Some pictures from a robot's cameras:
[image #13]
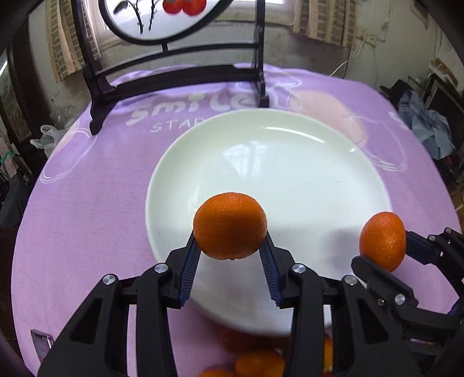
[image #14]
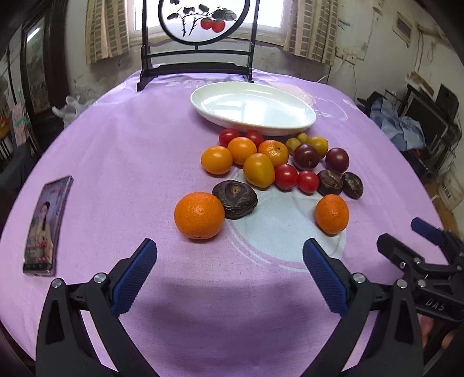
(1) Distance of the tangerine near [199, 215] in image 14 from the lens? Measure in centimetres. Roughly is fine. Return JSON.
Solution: {"result_cm": 14}
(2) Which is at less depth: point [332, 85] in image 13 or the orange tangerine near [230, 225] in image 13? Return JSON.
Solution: {"result": "orange tangerine near [230, 225] in image 13"}
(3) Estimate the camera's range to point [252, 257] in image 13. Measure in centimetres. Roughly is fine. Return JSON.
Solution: {"result_cm": 15}
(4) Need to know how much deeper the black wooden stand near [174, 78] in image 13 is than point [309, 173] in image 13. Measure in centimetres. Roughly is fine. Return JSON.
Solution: {"result_cm": 9}
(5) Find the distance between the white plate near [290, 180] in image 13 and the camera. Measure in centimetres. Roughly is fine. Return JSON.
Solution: {"result_cm": 19}
